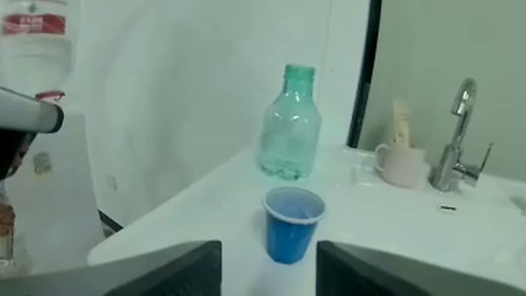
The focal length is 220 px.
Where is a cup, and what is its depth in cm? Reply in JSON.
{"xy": [294, 224], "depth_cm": 22.4}
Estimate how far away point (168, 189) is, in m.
0.872
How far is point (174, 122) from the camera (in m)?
0.783
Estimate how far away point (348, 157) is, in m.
0.554
